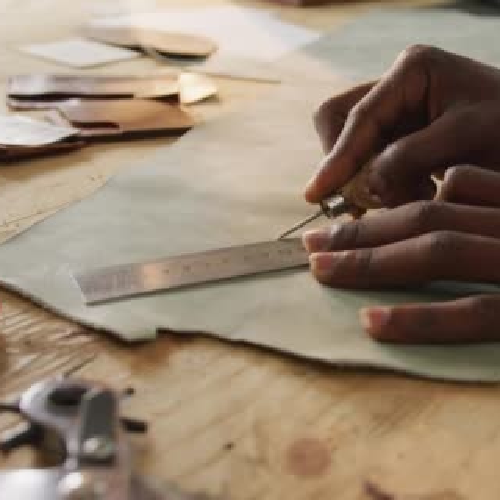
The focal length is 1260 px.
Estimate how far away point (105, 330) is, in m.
0.453
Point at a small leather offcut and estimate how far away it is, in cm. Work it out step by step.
Location: (125, 117)
Opposite edges: (57, 110), (194, 121)
Span in pixels = sqrt((194 - 57)^2 + (121 - 110)^2) = 137 px
Actual span ≈ 6.7 cm
Depth = focal length * actual span / span in pixels = 1260 * 6.7 / 137 = 61.6 cm
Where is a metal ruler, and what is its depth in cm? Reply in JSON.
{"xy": [292, 247], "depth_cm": 50.3}
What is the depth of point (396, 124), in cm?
53.3
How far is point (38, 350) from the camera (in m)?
0.447
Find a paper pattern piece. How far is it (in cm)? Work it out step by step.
Location: (80, 52)
Opposite edges: (21, 49), (138, 55)
Span in pixels = sqrt((138 - 21)^2 + (55 - 49)^2) = 117 px
Actual span ≈ 6.5 cm
Depth = focal length * actual span / span in pixels = 1260 * 6.5 / 117 = 70.0 cm
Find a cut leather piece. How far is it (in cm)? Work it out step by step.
Location: (105, 88)
Opposite edges: (8, 89), (216, 86)
Span in pixels = sqrt((216 - 8)^2 + (89 - 86)^2) = 208 px
Actual span ≈ 10.6 cm
Depth = focal length * actual span / span in pixels = 1260 * 10.6 / 208 = 64.2 cm
